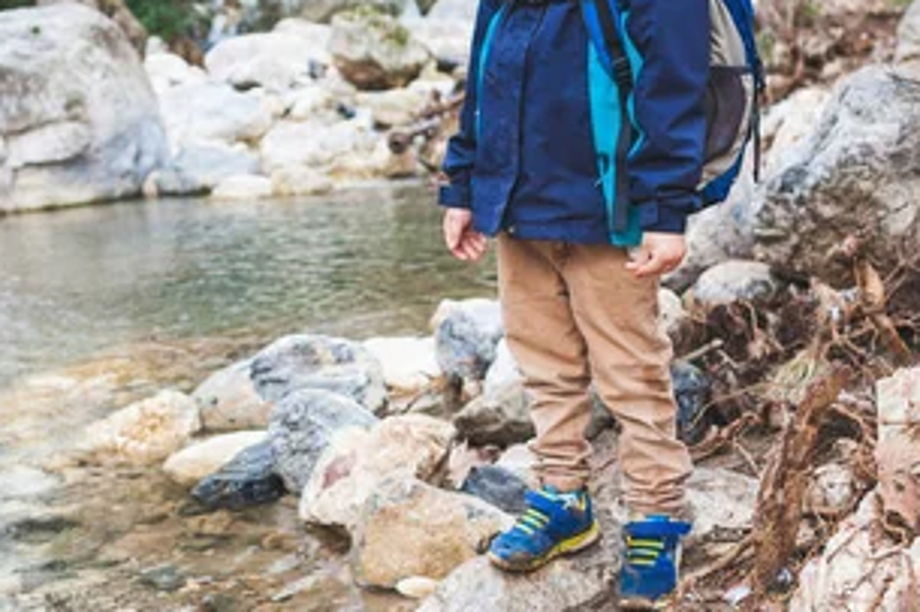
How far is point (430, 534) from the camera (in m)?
2.452
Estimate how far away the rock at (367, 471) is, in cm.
281.8
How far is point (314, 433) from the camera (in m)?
3.135
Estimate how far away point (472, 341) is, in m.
3.652
